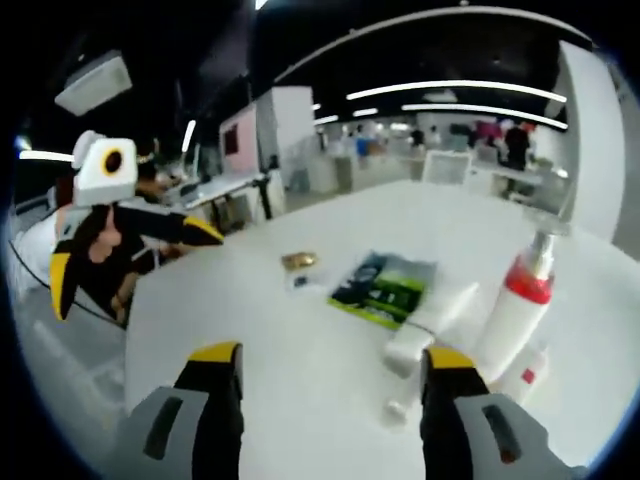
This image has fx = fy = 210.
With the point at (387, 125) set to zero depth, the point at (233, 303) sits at -410 centimetres.
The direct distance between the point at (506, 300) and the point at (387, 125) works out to 543 centimetres.
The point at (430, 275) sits 31 centimetres from the camera.
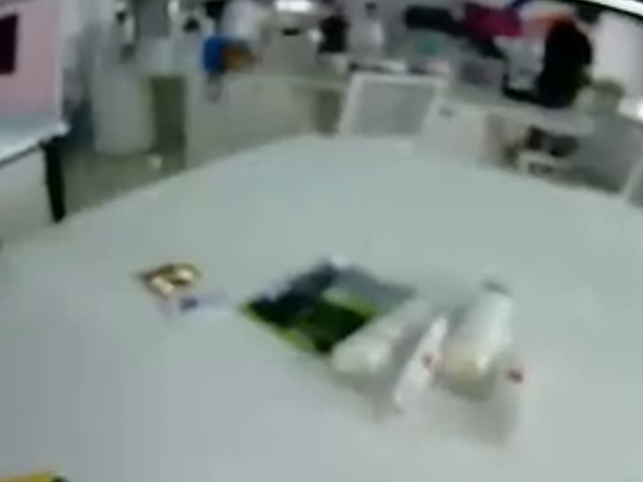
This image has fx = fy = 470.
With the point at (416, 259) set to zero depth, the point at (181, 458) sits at -31 centimetres.
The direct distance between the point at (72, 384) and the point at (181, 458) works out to 13 centimetres.
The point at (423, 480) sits 29 centimetres from the camera.
